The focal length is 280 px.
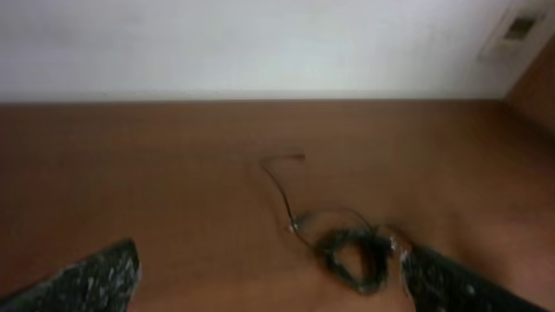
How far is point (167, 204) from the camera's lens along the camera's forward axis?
0.408m

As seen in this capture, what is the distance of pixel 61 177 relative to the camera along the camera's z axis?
1.342 ft

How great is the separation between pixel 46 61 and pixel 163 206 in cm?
37.6

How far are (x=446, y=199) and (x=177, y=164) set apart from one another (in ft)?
1.594

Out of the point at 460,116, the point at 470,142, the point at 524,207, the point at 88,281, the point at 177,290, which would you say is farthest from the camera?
the point at 460,116

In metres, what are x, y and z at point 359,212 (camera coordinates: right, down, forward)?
(0.134, 0.092, 0.462)

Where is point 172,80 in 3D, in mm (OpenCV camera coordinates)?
(-228, -165, 604)

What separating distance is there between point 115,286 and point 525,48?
44.34 inches

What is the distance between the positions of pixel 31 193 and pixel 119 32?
0.311 meters

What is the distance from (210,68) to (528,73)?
970 mm

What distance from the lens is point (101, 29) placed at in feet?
1.643

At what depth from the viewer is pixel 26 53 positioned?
1.628ft

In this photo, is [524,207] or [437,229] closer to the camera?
[437,229]

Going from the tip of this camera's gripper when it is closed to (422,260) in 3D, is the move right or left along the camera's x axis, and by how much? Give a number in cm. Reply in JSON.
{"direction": "right", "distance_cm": 4.6}

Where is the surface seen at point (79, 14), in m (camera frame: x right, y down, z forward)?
(-0.339, -0.243, 0.475)

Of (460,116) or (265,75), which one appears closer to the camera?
(265,75)

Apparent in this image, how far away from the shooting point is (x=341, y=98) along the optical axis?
70.8 cm

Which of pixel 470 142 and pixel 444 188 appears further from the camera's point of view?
pixel 470 142

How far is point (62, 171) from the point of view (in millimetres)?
417

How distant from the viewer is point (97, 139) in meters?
0.473

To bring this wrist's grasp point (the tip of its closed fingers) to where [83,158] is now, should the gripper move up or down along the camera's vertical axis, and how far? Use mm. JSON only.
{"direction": "up", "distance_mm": 31}

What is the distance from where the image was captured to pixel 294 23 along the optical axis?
587 mm

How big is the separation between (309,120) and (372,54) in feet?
0.821

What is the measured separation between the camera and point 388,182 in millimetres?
524

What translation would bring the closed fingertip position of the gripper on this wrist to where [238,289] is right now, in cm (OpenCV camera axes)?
(-4.7, 12.9, 24.8)

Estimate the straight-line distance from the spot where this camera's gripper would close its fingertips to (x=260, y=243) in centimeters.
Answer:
31.0

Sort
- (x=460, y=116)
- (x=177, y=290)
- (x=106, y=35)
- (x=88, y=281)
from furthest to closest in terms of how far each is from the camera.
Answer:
(x=460, y=116) → (x=106, y=35) → (x=177, y=290) → (x=88, y=281)
